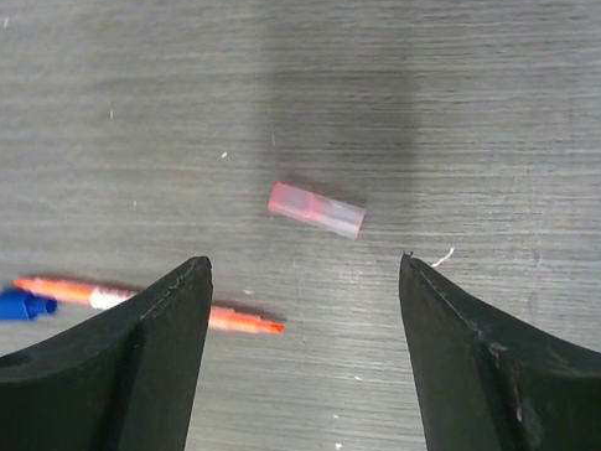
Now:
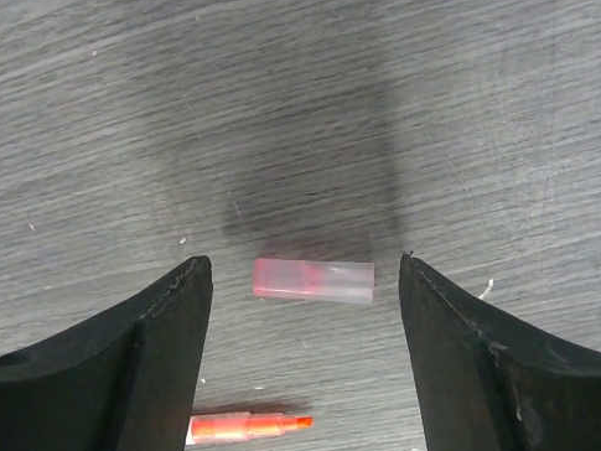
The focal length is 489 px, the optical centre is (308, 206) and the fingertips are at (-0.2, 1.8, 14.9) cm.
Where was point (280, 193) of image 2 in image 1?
[309, 136]
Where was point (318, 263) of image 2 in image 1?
[323, 198]
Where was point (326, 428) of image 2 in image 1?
[292, 341]
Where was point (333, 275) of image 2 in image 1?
[332, 210]
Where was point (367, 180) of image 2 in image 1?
[377, 143]
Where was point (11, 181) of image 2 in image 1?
[107, 74]
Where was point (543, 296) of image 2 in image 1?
[489, 272]
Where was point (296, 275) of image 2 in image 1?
[304, 204]
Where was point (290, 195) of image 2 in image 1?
[316, 139]
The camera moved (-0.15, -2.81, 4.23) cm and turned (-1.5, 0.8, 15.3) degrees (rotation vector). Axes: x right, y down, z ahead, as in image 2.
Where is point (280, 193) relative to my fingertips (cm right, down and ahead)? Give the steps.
In image 1: (309, 136)
Lens distortion: small
Without the rotation = (309, 136) rotated by (1.5, -0.8, -15.3) degrees = (282, 126)
Parallax in y = 126 - 193 = -67 px
Pixels from centre = 126 - 206 = -80 px
Depth = (focal length * move down - pixels from centre * move ahead) / parallax = (489 * (-2.81) - (-80) * 4.23) / (-67) = (-1374.09 - (-338.4)) / (-67) = -1035.69 / (-67) = 15.5 cm
Right of the camera = (x - centre x) * depth / focal length = (280 - 308) * 15.5 / 489 = -0.9 cm
Down from the camera = (y - centre y) * depth / focal length = (193 - 206) * 15.5 / 489 = -0.4 cm
From the fingertips = (right, down, depth) - fingertips = (-0.9, -0.4, 15.5) - (-0.2, 1.8, 14.9) = (-0.7, -2.2, 0.6) cm
Between the fingers? no
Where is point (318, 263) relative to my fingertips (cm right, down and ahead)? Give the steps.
In image 1: (323, 198)
Lens distortion: small
Without the rotation = (323, 198) rotated by (1.5, -0.8, -15.3) degrees = (312, 183)
Parallax in y = 183 - 263 = -80 px
Pixels from centre = 183 - 206 = -23 px
Depth = (focal length * move down - pixels from centre * move ahead) / parallax = (489 * (-2.81) - (-23) * 4.23) / (-80) = (-1374.09 - (-97.29)) / (-80) = -1276.8 / (-80) = 16.0 cm
Right of the camera = (x - centre x) * depth / focal length = (318 - 308) * 16.0 / 489 = 0.3 cm
Down from the camera = (y - centre y) * depth / focal length = (263 - 206) * 16.0 / 489 = 1.9 cm
From the fingertips = (right, down, depth) - fingertips = (0.3, 1.9, 16.0) - (-0.2, 1.8, 14.9) = (0.5, 0.1, 1.1) cm
Between the fingers? maybe
